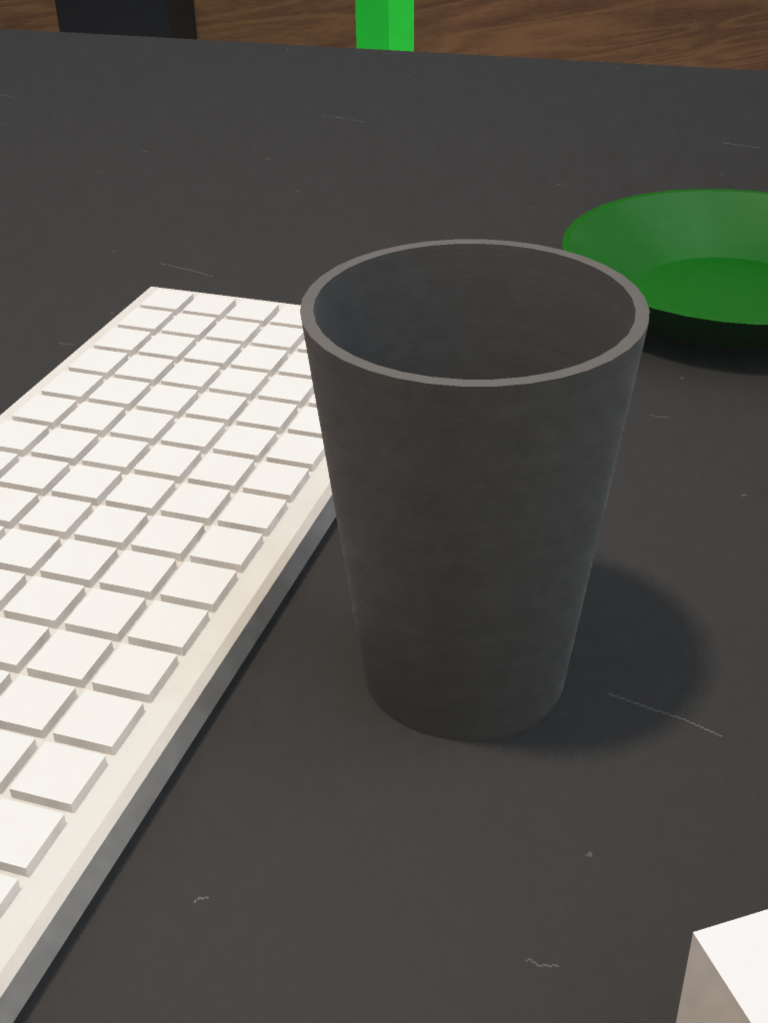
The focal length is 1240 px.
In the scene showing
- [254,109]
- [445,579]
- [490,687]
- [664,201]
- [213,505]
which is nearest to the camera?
[445,579]

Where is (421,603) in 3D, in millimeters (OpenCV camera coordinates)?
(9, 22, 291)

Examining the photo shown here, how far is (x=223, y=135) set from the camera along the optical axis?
744 mm

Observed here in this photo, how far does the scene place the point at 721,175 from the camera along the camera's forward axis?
26.42 inches

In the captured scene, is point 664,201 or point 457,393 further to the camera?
point 664,201

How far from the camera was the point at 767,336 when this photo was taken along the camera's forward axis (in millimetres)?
479

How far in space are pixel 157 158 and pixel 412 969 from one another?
55.5cm

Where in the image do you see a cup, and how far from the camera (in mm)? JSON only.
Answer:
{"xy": [470, 465], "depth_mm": 261}

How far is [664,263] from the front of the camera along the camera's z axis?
1.845 feet

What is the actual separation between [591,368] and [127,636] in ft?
0.494

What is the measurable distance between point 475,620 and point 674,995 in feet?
0.297

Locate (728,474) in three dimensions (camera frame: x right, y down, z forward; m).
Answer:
(0.117, -0.013, 0.422)

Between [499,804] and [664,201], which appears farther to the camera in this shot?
[664,201]

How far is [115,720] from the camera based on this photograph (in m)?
0.303

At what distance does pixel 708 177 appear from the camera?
2.194 ft

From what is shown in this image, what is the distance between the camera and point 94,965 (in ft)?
0.869

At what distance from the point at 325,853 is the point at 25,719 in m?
0.081

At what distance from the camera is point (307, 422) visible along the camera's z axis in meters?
0.422
